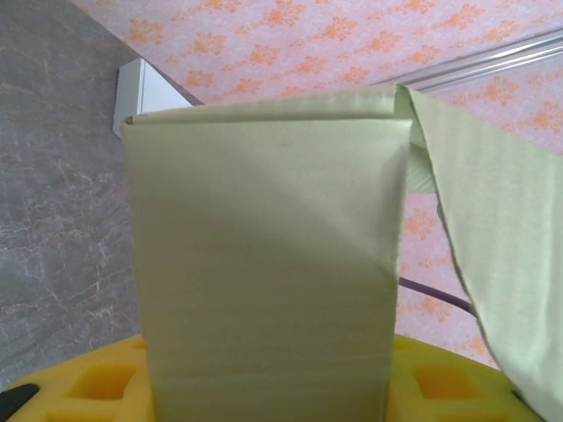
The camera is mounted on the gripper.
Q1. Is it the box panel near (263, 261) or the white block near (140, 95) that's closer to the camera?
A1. the box panel

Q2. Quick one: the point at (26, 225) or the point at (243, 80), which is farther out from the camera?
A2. the point at (243, 80)

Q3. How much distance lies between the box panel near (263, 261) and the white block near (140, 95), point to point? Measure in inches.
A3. 19.1 inches

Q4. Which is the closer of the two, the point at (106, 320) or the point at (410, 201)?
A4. the point at (106, 320)

